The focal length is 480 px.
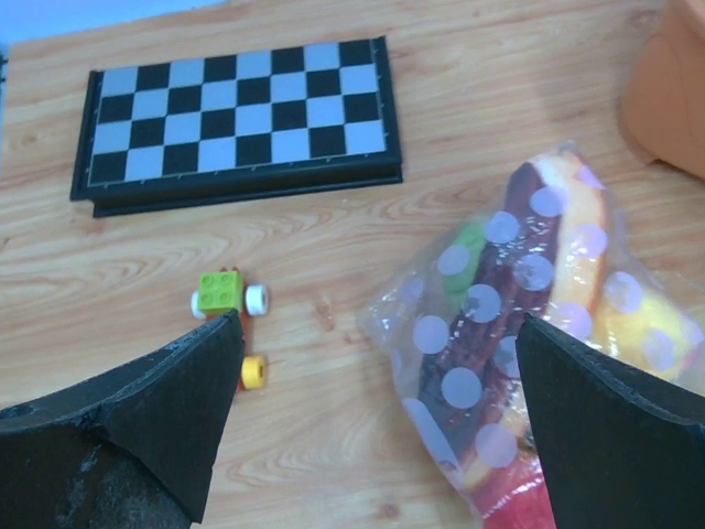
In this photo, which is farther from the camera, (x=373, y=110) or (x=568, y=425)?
(x=373, y=110)

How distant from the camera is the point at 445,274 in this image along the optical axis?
33.7cm

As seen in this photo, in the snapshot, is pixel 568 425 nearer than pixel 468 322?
Yes

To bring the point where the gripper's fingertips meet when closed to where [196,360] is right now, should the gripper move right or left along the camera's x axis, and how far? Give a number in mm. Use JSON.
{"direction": "left", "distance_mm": 45}

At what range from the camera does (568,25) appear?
52.7cm

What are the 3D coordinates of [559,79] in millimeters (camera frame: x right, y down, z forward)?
(224, -200, 500)

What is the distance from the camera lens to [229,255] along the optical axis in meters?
0.466

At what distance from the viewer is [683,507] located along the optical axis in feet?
0.214

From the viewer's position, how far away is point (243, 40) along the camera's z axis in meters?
0.569

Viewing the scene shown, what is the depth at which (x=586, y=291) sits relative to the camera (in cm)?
29.2

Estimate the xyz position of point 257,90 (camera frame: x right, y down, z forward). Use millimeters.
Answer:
(-95, -175, 488)

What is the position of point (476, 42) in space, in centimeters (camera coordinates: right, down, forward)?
(14.1, -25.2, 53.1)

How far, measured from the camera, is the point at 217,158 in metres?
0.463

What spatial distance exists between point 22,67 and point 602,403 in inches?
28.16

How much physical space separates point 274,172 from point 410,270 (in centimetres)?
15.9

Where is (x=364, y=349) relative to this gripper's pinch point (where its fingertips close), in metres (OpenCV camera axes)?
(0.002, 0.056, 0.268)

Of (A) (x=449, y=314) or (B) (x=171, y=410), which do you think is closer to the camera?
(B) (x=171, y=410)

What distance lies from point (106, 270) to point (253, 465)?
0.781 feet

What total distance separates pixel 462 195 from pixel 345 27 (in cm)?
26.1

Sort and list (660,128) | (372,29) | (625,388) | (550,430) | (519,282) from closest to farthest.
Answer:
(625,388)
(550,430)
(519,282)
(660,128)
(372,29)

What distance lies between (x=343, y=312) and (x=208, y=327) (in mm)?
305

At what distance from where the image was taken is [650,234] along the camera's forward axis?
16.71 inches

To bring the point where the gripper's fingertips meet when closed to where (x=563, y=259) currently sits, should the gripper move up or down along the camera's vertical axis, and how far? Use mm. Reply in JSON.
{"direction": "up", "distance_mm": 22}

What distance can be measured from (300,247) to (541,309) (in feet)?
0.787

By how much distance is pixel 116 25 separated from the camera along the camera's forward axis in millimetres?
602

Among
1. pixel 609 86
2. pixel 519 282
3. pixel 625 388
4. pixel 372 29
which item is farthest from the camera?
pixel 372 29

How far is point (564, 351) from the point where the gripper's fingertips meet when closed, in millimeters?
57
